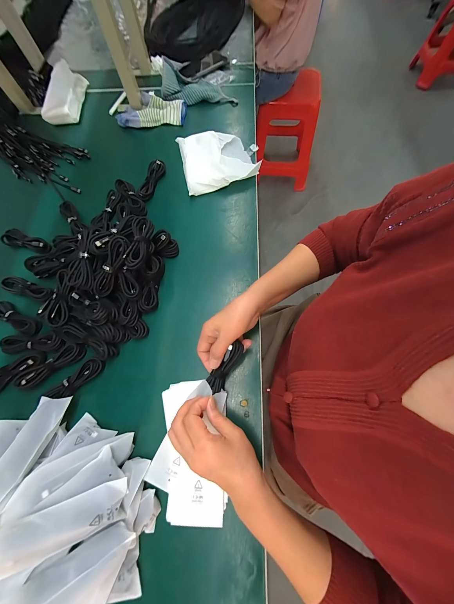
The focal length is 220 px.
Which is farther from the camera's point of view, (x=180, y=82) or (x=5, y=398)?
(x=180, y=82)

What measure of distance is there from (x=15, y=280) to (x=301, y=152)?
1.586m

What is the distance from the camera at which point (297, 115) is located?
3.955 feet

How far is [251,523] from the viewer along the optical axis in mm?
254

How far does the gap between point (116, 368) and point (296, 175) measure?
62.55 inches

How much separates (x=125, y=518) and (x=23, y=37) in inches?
45.48

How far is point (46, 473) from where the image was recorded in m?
0.290

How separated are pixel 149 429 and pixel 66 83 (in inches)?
35.49

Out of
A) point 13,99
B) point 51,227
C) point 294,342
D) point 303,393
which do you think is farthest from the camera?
point 13,99

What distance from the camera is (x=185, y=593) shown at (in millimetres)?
290

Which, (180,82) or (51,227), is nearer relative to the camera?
(51,227)

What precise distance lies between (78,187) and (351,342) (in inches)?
26.02

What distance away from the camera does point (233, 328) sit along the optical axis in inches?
12.48

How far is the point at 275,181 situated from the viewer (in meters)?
1.466

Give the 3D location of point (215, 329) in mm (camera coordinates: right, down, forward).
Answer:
(-18, 40, 327)

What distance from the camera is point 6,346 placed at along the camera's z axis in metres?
0.394

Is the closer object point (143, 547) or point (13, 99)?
point (143, 547)

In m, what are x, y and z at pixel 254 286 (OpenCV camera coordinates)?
(0.043, -0.024, 0.346)

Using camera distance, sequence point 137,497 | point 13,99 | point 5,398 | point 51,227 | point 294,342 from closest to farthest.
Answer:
1. point 294,342
2. point 137,497
3. point 5,398
4. point 51,227
5. point 13,99

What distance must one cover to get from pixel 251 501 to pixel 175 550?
152 mm

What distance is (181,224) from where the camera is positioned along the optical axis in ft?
1.636

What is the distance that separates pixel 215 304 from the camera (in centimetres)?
42.4

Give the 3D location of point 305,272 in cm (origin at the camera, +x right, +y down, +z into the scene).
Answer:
(12.8, -4.9, 36.3)
